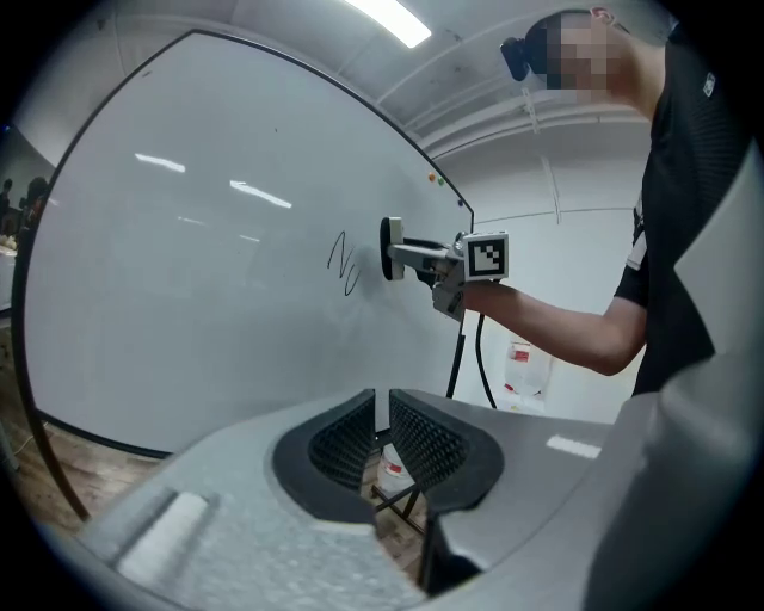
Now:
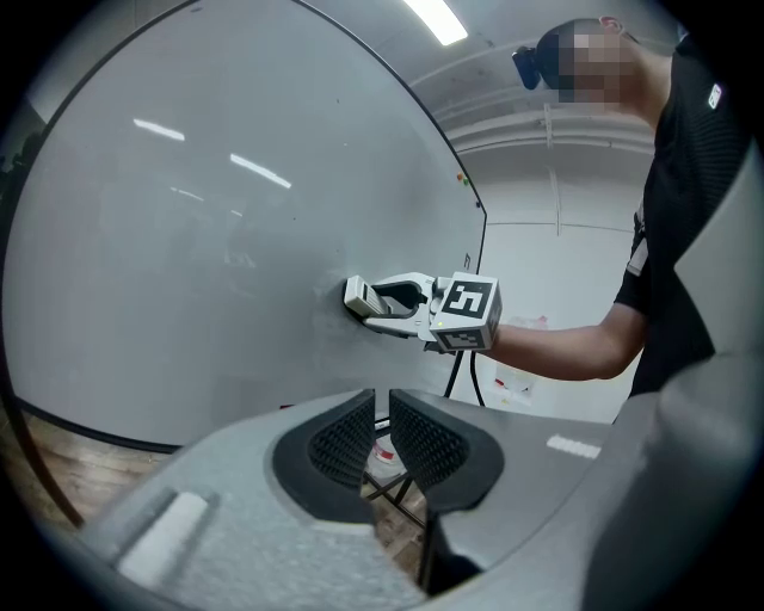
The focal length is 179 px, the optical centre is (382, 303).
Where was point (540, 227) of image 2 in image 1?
[537, 217]
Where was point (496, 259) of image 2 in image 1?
hidden
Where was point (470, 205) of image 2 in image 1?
[455, 205]
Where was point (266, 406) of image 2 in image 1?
[234, 422]
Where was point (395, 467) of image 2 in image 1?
[404, 480]
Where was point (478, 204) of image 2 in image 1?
[460, 203]
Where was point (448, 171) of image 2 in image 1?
[415, 174]
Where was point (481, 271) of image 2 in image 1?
hidden
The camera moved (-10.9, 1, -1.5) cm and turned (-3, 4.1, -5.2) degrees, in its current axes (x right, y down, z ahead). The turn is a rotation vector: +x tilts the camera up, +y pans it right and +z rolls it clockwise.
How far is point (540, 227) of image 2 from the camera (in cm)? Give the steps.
Match in image 1: (537, 217)
Lens distortion: too large to triangulate
Estimated depth ≈ 114.0 cm
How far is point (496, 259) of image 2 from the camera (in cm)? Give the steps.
Match in image 1: hidden, so can't triangulate
Estimated depth ≈ 134.0 cm
